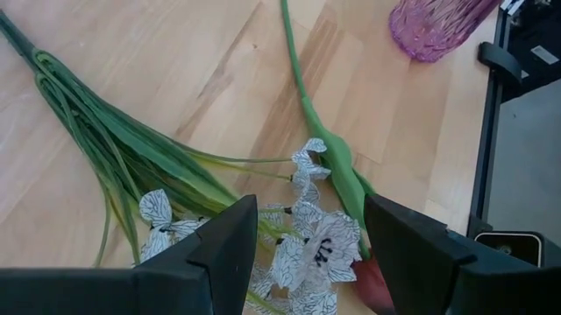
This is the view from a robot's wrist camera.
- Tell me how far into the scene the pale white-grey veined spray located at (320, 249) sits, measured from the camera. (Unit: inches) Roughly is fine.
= 6
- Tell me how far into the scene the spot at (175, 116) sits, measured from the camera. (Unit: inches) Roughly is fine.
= 7
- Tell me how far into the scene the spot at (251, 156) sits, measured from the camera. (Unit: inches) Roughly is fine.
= 8
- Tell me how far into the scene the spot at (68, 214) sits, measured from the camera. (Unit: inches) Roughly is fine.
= 6
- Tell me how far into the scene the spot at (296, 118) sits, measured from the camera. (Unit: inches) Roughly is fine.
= 8
